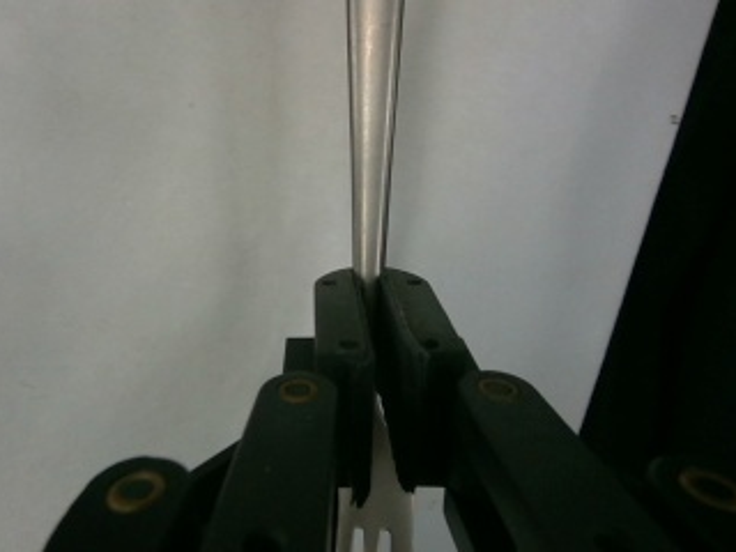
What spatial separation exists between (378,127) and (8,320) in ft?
0.40

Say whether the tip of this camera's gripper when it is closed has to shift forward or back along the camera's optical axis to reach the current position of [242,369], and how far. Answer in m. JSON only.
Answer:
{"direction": "forward", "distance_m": 0.028}

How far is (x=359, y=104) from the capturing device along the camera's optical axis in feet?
0.28

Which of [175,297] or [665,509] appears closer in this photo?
[665,509]

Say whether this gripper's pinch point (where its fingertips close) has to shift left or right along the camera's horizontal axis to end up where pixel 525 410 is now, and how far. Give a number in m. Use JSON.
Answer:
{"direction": "right", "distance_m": 0.020}

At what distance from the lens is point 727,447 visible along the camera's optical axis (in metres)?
0.18

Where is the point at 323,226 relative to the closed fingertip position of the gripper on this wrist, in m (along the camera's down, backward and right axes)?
(-0.022, -0.034, -0.014)

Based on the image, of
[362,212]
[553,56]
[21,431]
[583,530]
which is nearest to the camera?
[583,530]

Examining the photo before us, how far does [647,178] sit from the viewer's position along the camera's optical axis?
163 millimetres

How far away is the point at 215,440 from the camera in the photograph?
13.9 cm

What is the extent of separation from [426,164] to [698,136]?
0.329ft

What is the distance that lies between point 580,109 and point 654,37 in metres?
0.04

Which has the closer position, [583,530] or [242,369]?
[583,530]

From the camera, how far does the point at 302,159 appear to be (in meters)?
0.15

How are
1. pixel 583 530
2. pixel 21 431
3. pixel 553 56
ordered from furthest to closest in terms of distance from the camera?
1. pixel 553 56
2. pixel 21 431
3. pixel 583 530

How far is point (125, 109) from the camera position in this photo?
14.2cm

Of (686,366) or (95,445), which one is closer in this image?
(95,445)

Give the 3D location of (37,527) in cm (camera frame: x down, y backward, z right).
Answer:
(7.1, -13.1, -9.3)

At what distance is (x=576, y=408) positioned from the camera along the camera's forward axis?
0.16 metres

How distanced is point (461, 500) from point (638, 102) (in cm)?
14.6

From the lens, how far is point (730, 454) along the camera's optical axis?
0.18m

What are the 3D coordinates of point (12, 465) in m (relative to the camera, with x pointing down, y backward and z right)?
(0.053, -0.131, -0.100)

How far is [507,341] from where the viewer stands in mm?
154

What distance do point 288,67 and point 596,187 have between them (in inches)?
4.00

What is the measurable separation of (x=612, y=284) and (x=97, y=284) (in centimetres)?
15.4

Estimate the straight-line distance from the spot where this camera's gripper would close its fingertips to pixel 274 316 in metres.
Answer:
0.04

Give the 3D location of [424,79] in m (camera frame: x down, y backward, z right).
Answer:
(-0.060, -0.155, 0.017)
